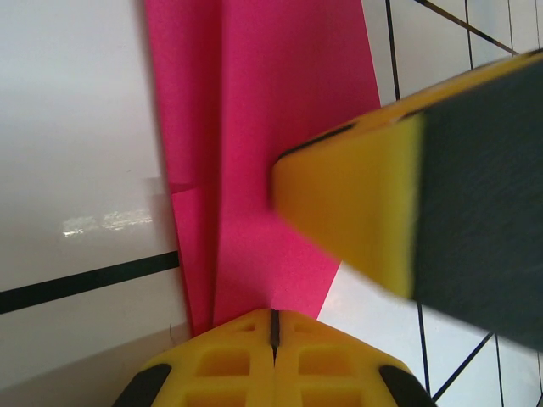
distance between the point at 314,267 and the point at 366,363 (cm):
4.5
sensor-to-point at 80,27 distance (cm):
7.0
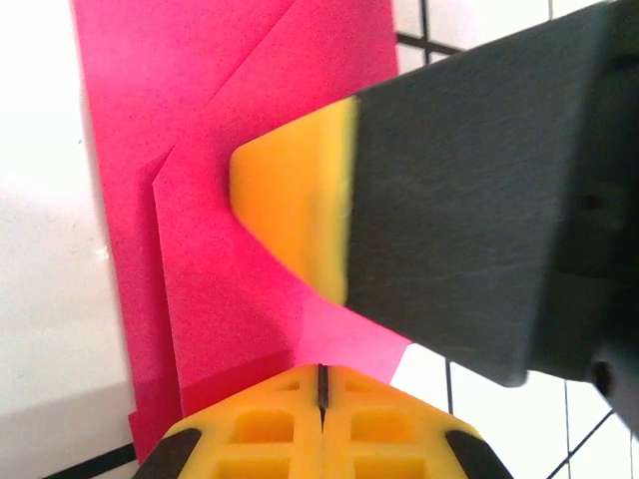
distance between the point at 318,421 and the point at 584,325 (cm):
4.8
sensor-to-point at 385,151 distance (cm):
6.0
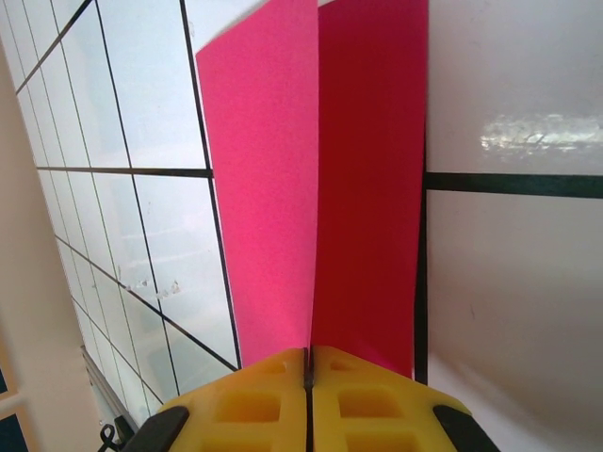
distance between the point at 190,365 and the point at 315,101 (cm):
20.2
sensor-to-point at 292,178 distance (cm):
11.0
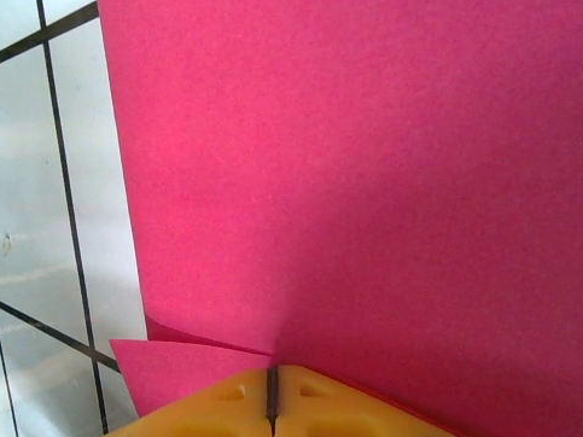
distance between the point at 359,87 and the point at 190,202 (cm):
4.7
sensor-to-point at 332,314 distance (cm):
8.4
